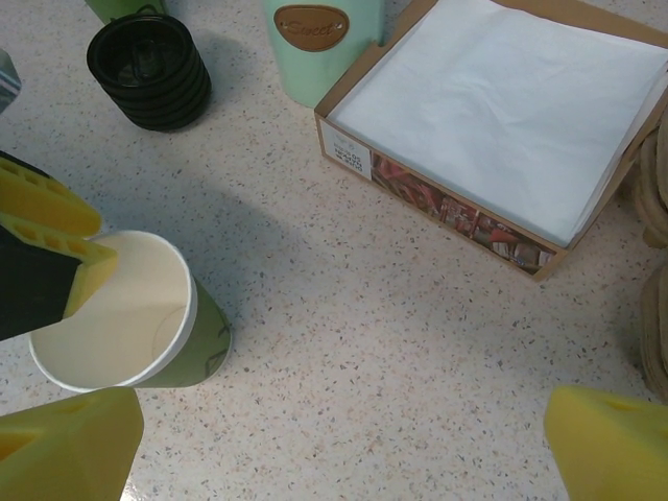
Operator: Where along the depth axis is the spot at pixel (511, 183), counting from the camera?
A. 308 mm
B. 145 mm
Robot: A
Operator: Calculate the distance from the spot at pixel (460, 129) to the spot at pixel (358, 273).
A. 48 mm
B. 84 mm
C. 251 mm
D. 145 mm
Robot: D
Operator: If I drew a straight line from the spot at pixel (227, 442) to the spot at pixel (218, 307), how long would it be?
A. 94 mm
B. 170 mm
Robot: A
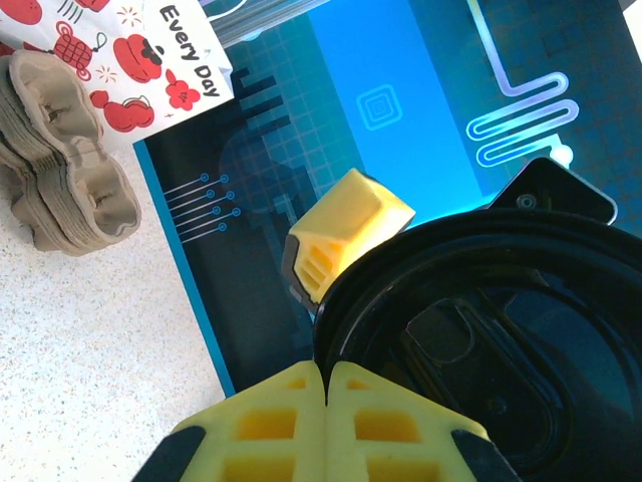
Operator: Where along the depth axis is the spot at pixel (280, 90), counting from the camera?
A. 789 mm
B. 420 mm
Robot: A
Operator: Calculate the distance from the spot at pixel (561, 334) to the spot at pixel (167, 320).
A. 1199 mm
B. 661 mm
Robot: B
Operator: If I drew a straight line from the spot at pixel (525, 446) to the spot at pixel (280, 90), how long would it be?
A. 178 mm
B. 483 mm
C. 796 mm
D. 293 mm
Robot: C
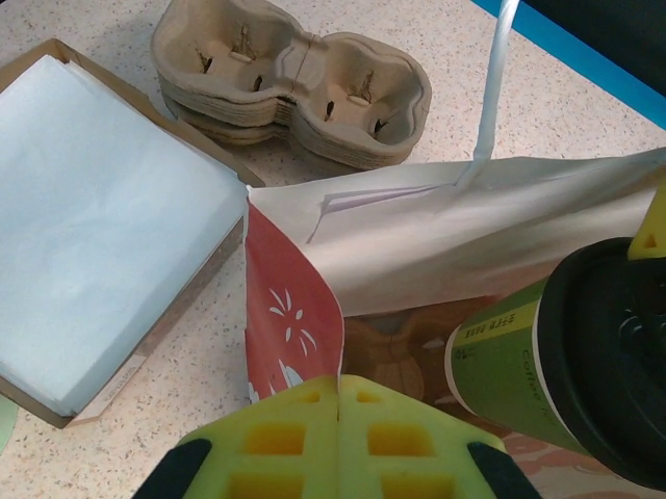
Operator: Where along the depth axis is the spot at pixel (357, 333), counting from the camera?
A. 41 mm
B. 80 mm
C. 156 mm
D. 304 mm
Robot: D
Operator: Calculate the distance from the spot at pixel (486, 447) to the spot at pixel (364, 288).
A. 271 mm
B. 168 mm
Robot: B
Operator: If I drew a straight line from the spot at pixel (395, 122) to the spot at pixel (637, 82), how long would it be?
A. 739 mm
B. 409 mm
C. 1334 mm
Robot: B
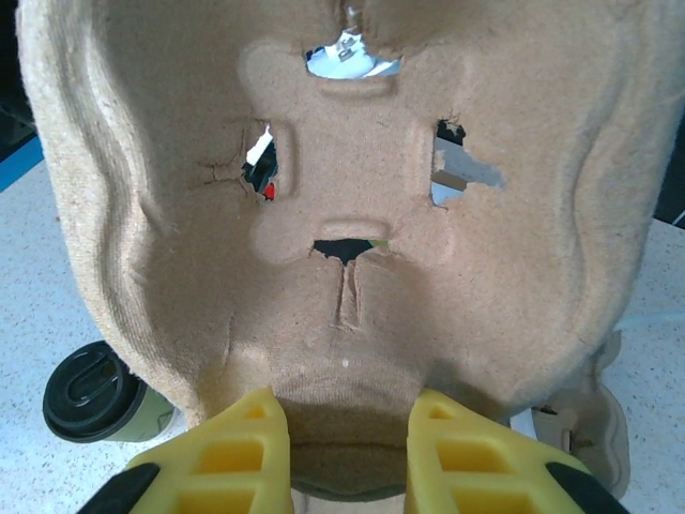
Operator: Where along the depth axis is the spot at pixel (74, 473), counting from the camera?
A. 436 mm
B. 876 mm
C. 1762 mm
D. 217 mm
Robot: A
Operator: Calculate the distance from the spot at pixel (224, 458) to the spot at pixel (315, 338).
A. 305 mm
B. 64 mm
C. 29 mm
D. 139 mm
Robot: C
Operator: If I drew a straight line from the spot at pixel (107, 478) to the spot at pixel (379, 487), how long would it be?
A. 52 mm
B. 26 mm
Robot: A
